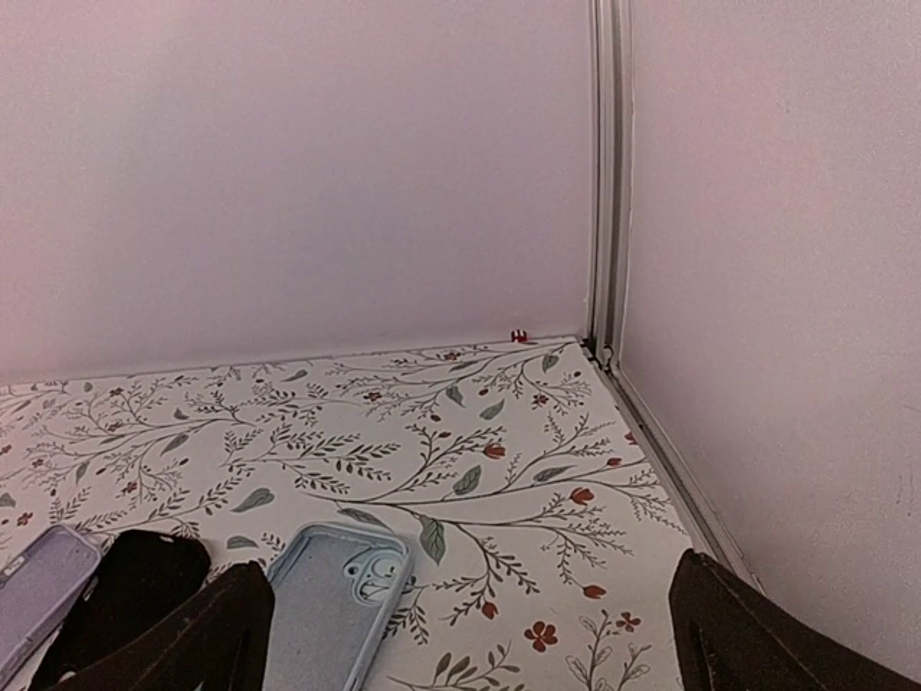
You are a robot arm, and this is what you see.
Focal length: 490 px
(1) distance gripper fingertips→the pale blue case at (337, 579)?
Solution: 0.188 meters.
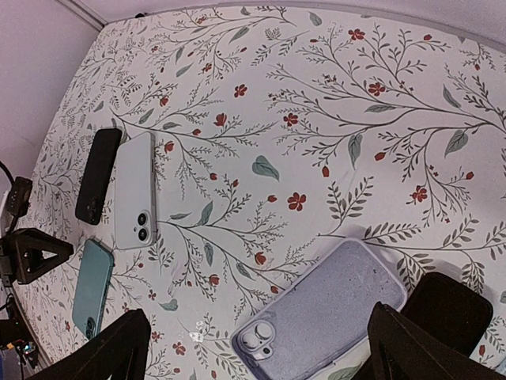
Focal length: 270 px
(2) distance gripper fingertips→the black case at (93, 182)?
Solution: 0.361 meters.
